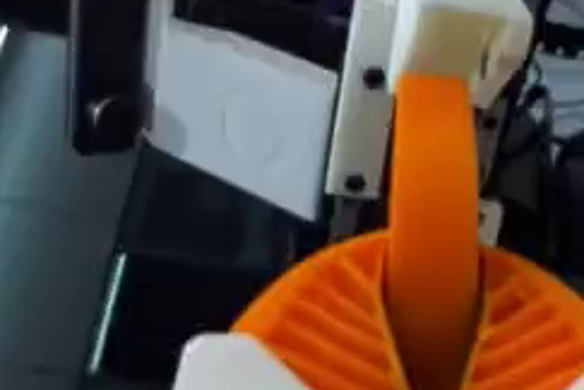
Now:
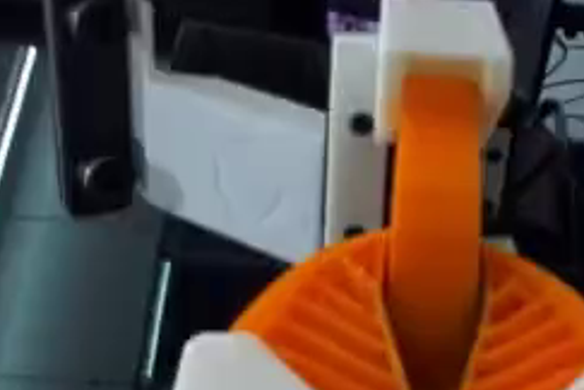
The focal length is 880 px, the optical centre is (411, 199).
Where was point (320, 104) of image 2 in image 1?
[330, 63]
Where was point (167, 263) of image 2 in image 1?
[122, 257]
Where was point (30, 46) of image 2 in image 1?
[2, 25]
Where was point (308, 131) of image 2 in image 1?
[317, 85]
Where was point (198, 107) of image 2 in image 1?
[211, 56]
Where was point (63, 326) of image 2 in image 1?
[13, 310]
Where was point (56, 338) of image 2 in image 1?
[4, 321]
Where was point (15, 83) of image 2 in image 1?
out of view
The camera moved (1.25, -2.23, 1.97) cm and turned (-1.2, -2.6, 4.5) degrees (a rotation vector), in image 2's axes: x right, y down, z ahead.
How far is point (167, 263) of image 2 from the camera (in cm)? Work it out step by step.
Match in image 1: (122, 257)
Lens distortion: small
Without the rotation = (122, 257) rotated by (1.2, 2.6, -4.5) degrees = (171, 258)
Disparity in y = 258 − 263 = -5 px, too small to triangulate
Estimated depth ≈ 309.7 cm
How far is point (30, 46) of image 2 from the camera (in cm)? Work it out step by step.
Match in image 1: (2, 25)
Lens distortion: small
Without the rotation = (2, 25) rotated by (1.2, 2.6, -4.5) degrees = (35, 40)
Disparity in y = 40 − 46 = -6 px, too small to triangulate
Estimated depth ≈ 334.5 cm
